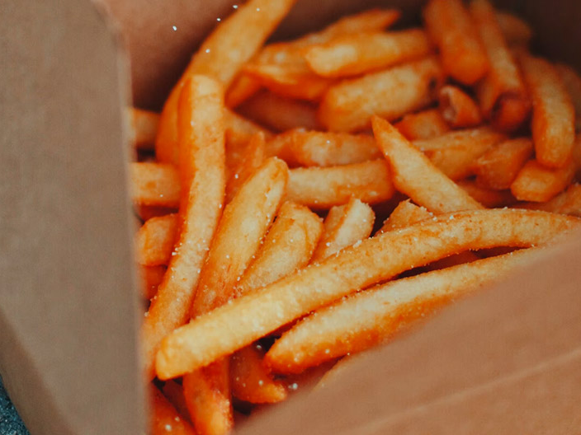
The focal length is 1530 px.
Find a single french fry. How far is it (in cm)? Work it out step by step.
Pixel: (348, 279)
Edges: (159, 350), (578, 220)
Size in the image = √((578 − 159)² + (350 − 220)²) = 439 px
Actual size ≈ 9.8 cm
Distance = focal length × actual size ÷ size in the image = 1530 × 9.8 ÷ 439 = 34.2 cm
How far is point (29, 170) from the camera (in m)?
0.311
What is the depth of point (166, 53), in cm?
43.0
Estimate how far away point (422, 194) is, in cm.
37.3
